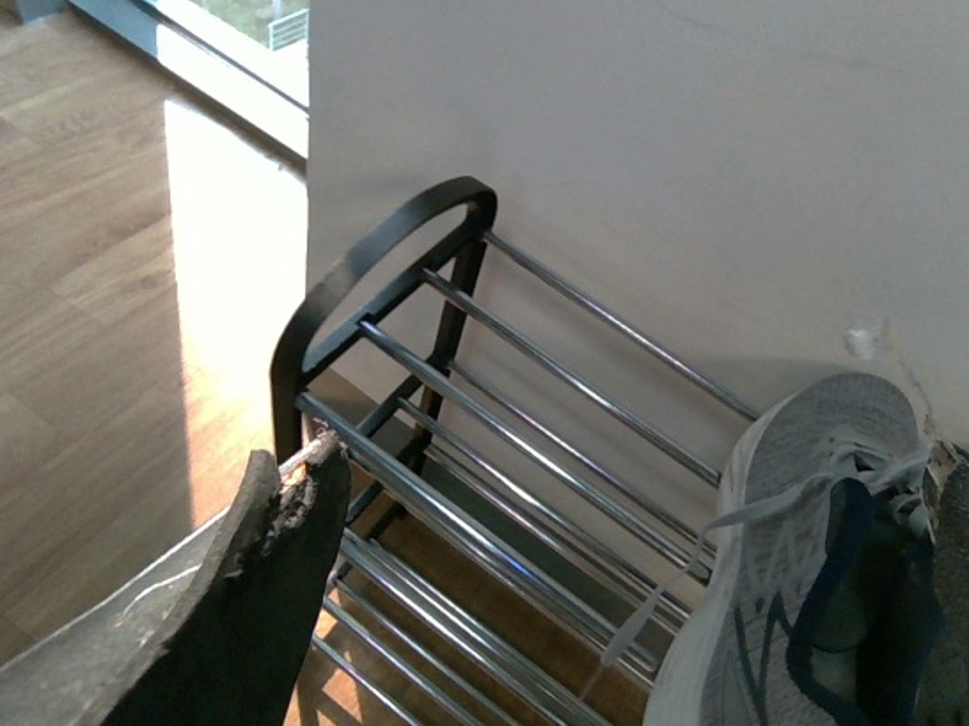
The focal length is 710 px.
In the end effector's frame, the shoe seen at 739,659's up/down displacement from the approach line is 8 inches down.
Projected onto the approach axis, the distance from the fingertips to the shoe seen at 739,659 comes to 4 inches.
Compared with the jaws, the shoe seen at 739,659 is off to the right.
